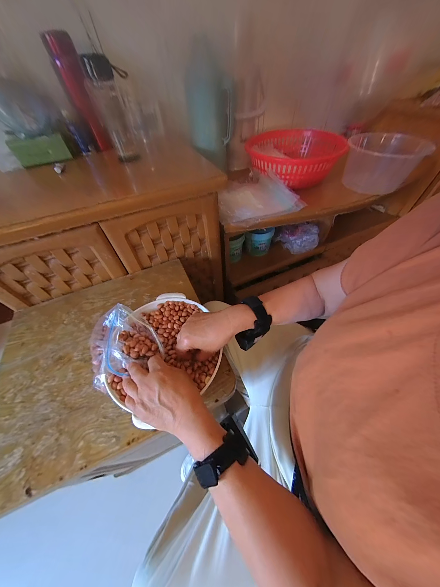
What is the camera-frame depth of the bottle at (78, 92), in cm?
56.5
